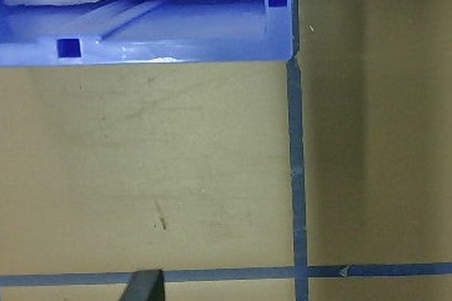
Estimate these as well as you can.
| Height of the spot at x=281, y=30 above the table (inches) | 6 |
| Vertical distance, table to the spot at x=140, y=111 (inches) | 0 |
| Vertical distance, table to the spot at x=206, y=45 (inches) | 6 |
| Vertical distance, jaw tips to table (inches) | 10 |
